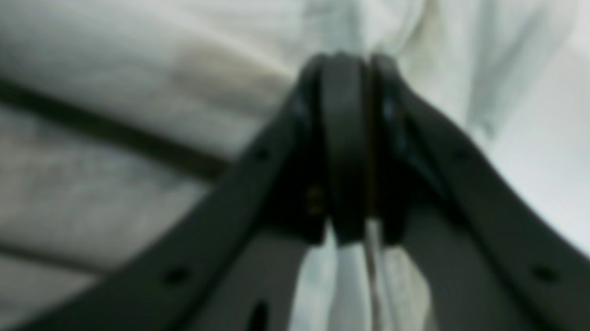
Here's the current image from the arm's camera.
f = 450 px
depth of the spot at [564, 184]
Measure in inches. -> Around 6.4 in
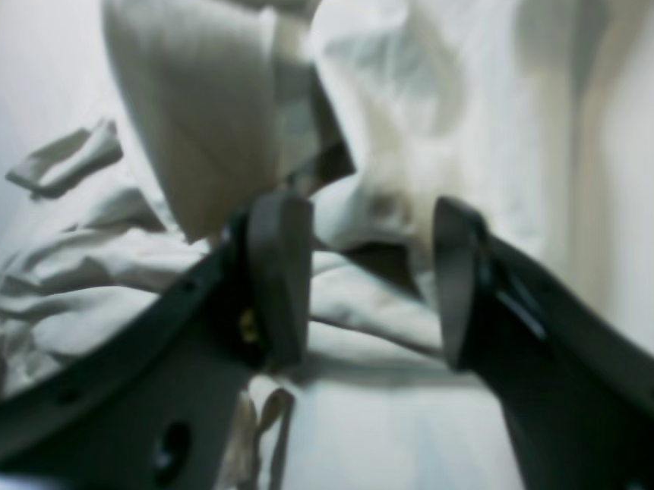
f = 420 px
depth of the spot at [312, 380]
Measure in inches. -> Around 9.0 in
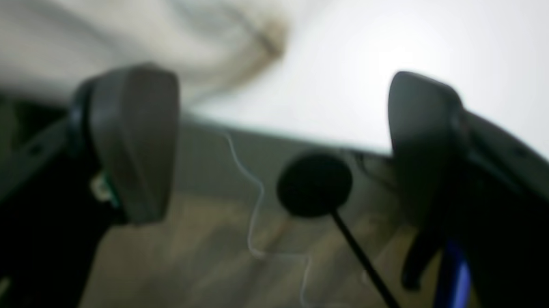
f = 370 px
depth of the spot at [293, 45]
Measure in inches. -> Around 6.1 in
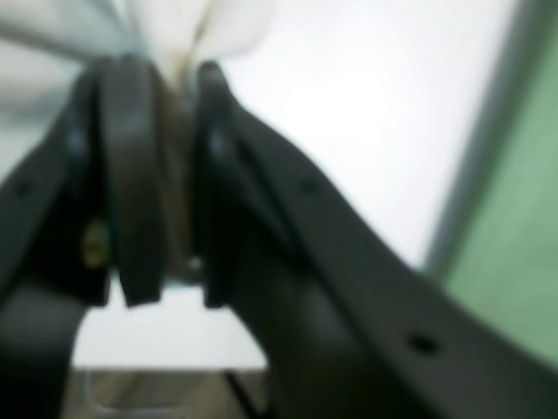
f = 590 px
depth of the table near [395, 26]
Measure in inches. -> Around 7.3 in
